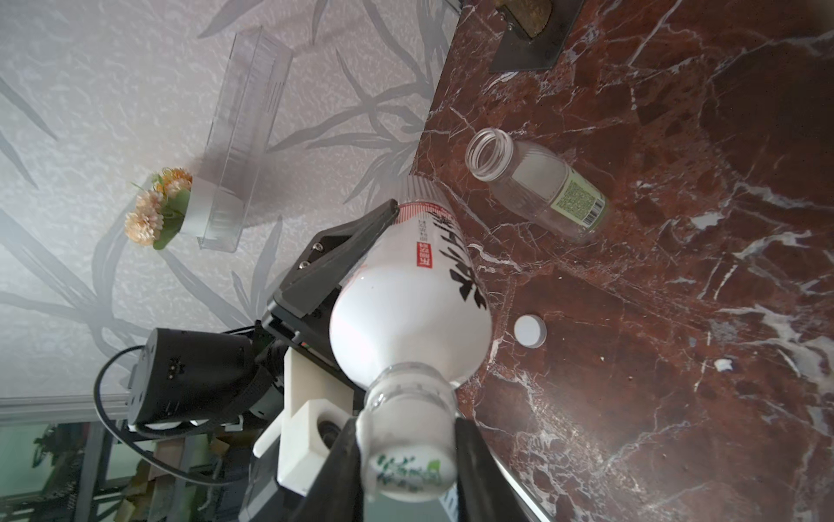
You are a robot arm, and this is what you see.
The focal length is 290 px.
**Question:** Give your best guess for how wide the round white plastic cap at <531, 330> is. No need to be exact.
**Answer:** Somewhere near 0.04 meters.

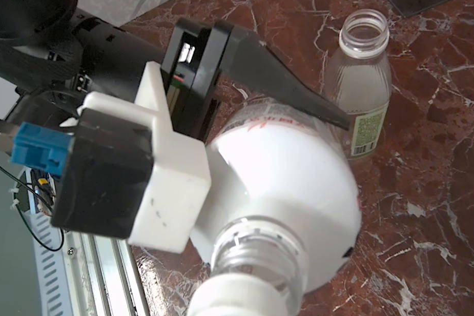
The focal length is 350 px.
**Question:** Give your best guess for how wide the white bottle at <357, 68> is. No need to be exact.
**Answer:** Somewhere near 0.06 meters.

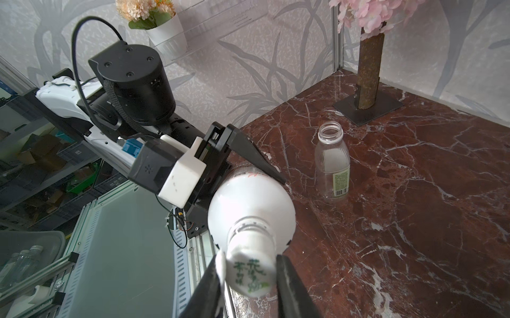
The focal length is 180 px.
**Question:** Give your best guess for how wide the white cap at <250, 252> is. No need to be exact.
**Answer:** Somewhere near 0.02 meters.

